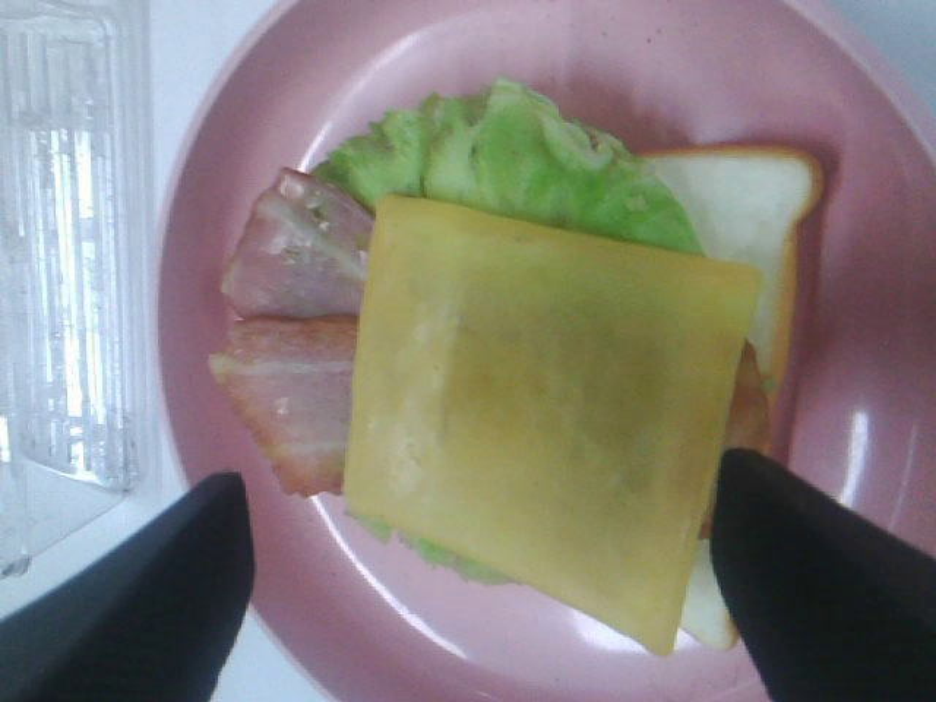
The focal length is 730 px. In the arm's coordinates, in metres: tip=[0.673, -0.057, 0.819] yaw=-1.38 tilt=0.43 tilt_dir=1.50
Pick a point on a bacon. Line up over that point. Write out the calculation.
Bacon: pixel (284, 369)
Where the gripper would land: (540, 428)
Error right in the picture ≈ -0.069 m
Error up in the picture ≈ 0.002 m
Picture right, in the arm's axes = (cos(yaw), sin(yaw)) = (cos(-1.38), sin(-1.38)) = (0.190, -0.982)
Picture up, in the arm's axes = (-sin(yaw), cos(yaw)) = (0.982, 0.190)
Move = error right * picture right + error up * picture up = -0.069 * (0.190, -0.982) + 0.002 * (0.982, 0.190) = (-0.011, 0.068) m
New position = tip + move = (0.673, -0.057) + (-0.011, 0.068) = (0.662, 0.011) m
Distance to move = sqrt((-0.011)^2 + 0.068^2) = 0.069 m
Lined up to begin with (within 0.02 m)? 0.069 >= 0.02, so no
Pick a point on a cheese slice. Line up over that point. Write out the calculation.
Cheese slice: pixel (544, 369)
Where the gripper would land: (540, 428)
Error right in the picture ≈ 0.001 m
Error up in the picture ≈ 0.013 m
Picture right, in the arm's axes = (cos(yaw), sin(yaw)) = (cos(-1.38), sin(-1.38)) = (0.190, -0.982)
Picture up, in the arm's axes = (-sin(yaw), cos(yaw)) = (0.982, 0.190)
Move = error right * picture right + error up * picture up = 0.001 * (0.190, -0.982) + 0.013 * (0.982, 0.190) = (0.013, 0.001) m
New position = tip + move = (0.673, -0.057) + (0.013, 0.001) = (0.686, -0.056) m
Distance to move = sqrt(0.013^2 + 0.001^2) = 0.013 m
Lined up to begin with (within 0.02 m)? 0.013 < 0.02, so yes
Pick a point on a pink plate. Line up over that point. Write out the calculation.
Pink plate: pixel (664, 73)
Where the gripper would land: (540, 428)
Error right in the picture ≈ 0.014 m
Error up in the picture ≈ 0.074 m
Picture right, in the arm's axes = (cos(yaw), sin(yaw)) = (cos(-1.38), sin(-1.38)) = (0.190, -0.982)
Picture up, in the arm's axes = (-sin(yaw), cos(yaw)) = (0.982, 0.190)
Move = error right * picture right + error up * picture up = 0.014 * (0.190, -0.982) + 0.074 * (0.982, 0.190) = (0.075, 0.000) m
New position = tip + move = (0.673, -0.057) + (0.075, 0.000) = (0.748, -0.057) m
Distance to move = sqrt(0.075^2 + 0.000^2) = 0.075 m
Lined up to begin with (within 0.02 m)? 0.075 >= 0.02, so no
